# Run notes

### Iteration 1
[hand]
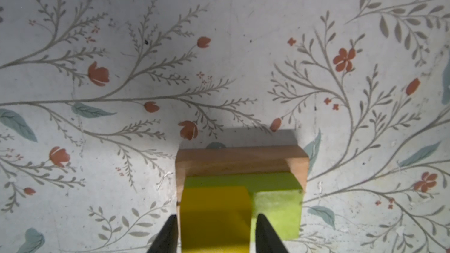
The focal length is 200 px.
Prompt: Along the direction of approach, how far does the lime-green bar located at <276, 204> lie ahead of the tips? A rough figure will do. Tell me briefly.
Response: I'd say 0.01 m.

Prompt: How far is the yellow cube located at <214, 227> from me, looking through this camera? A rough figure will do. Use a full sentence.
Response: The camera is 0.08 m from the yellow cube located at <214, 227>.

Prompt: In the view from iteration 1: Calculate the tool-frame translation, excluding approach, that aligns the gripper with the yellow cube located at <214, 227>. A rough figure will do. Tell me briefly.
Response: 0.00 m to the right and 0.01 m up.


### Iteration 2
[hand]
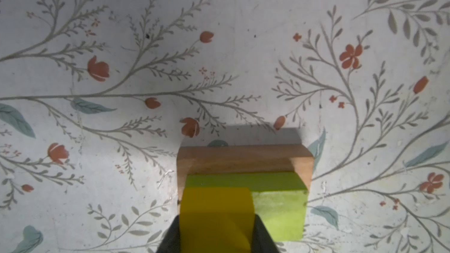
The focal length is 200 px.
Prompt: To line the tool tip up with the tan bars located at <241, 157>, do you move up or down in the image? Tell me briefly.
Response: Up, in the camera frame.

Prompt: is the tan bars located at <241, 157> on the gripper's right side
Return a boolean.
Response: true

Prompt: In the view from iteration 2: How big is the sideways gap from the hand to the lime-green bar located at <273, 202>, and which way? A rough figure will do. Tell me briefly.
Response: Around 0.03 m to the right.

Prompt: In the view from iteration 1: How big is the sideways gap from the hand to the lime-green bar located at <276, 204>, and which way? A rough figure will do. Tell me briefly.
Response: It comes to 0.03 m to the right.

